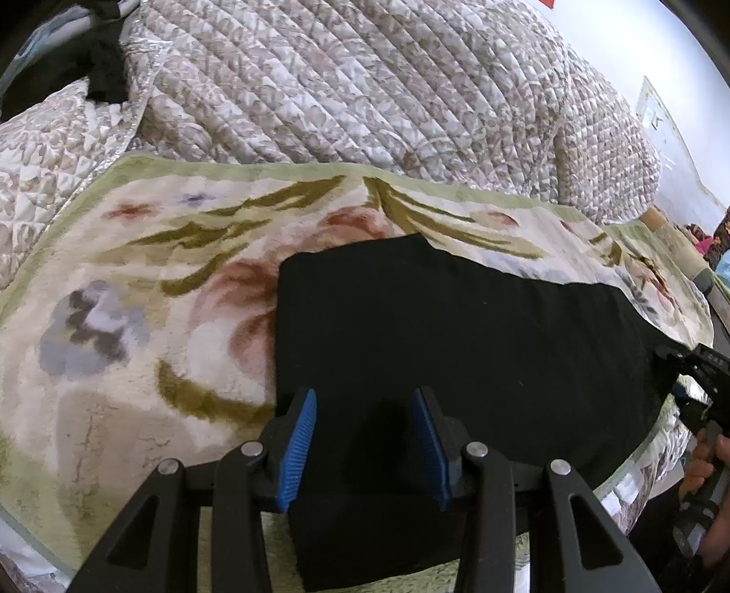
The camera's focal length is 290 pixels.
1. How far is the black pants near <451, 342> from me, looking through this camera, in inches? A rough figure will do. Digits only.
7
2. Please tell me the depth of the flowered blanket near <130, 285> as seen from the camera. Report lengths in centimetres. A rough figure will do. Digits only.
16
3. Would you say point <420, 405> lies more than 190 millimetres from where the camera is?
no
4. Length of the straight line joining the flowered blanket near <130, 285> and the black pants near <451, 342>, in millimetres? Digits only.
229
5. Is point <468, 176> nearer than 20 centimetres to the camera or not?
no
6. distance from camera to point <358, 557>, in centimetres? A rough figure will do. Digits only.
8
